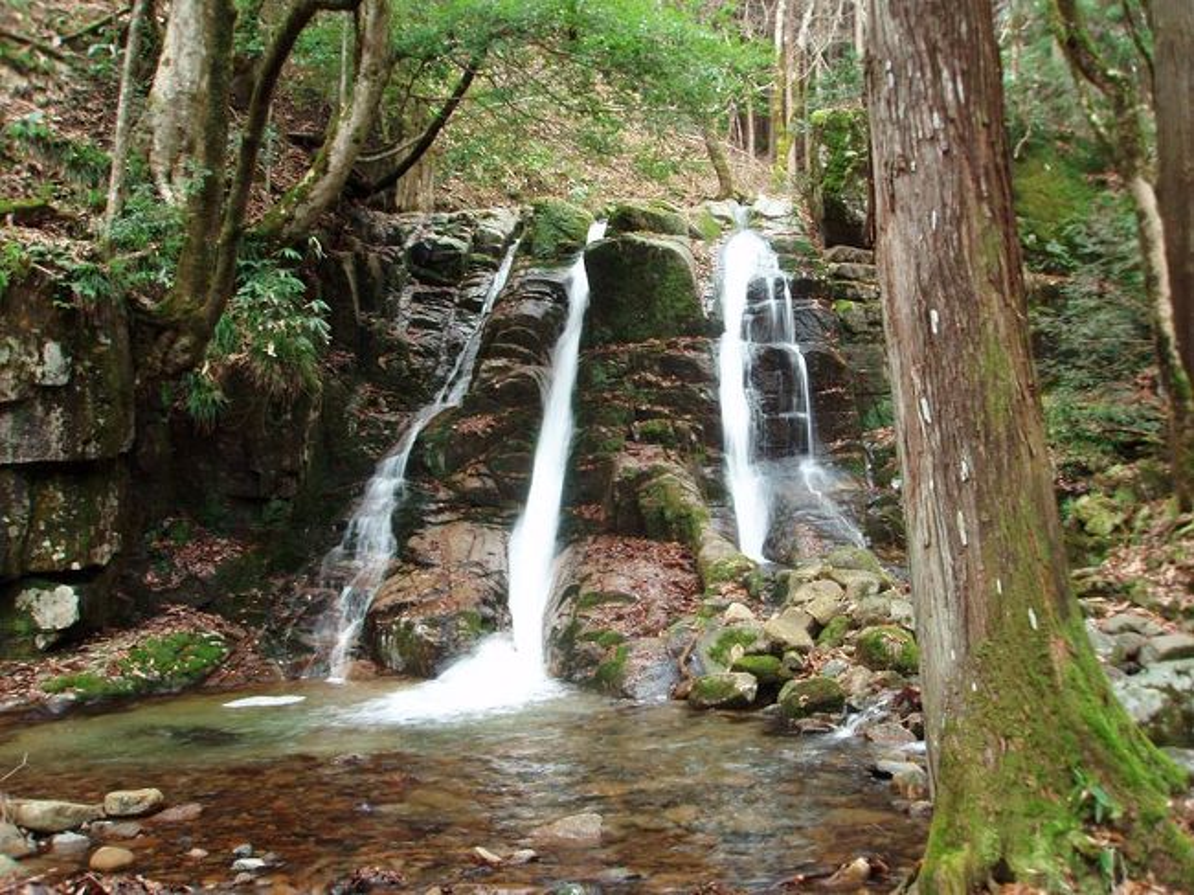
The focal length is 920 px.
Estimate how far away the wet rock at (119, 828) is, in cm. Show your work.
Endpoints: (89, 830), (143, 830)
True size ≈ 28.4 cm
Size in pixels = 143 − 89 = 54 px
Distance from the camera = focal length × true size / size in pixels = 920 × 28.4 / 54 = 483.9 cm
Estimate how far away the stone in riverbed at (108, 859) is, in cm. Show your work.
Endpoints: (88, 859), (135, 859)
True size ≈ 21.9 cm
Size in pixels = 135 − 88 = 47 px
Distance from the camera = focal length × true size / size in pixels = 920 × 21.9 / 47 = 428.7 cm
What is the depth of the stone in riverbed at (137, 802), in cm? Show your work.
Endpoints: (101, 806), (165, 800)
True size ≈ 35.7 cm
Size in pixels = √((165 − 101)² + (806 − 800)²) = 64 px
Distance from the camera = focal length × true size / size in pixels = 920 × 35.7 / 64 = 513.2 cm
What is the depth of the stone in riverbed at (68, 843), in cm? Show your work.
Endpoints: (50, 844), (91, 842)
True size ≈ 20.4 cm
Size in pixels = √((91 − 50)² + (844 − 842)²) = 41 px
Distance from the camera = focal length × true size / size in pixels = 920 × 20.4 / 41 = 457.8 cm
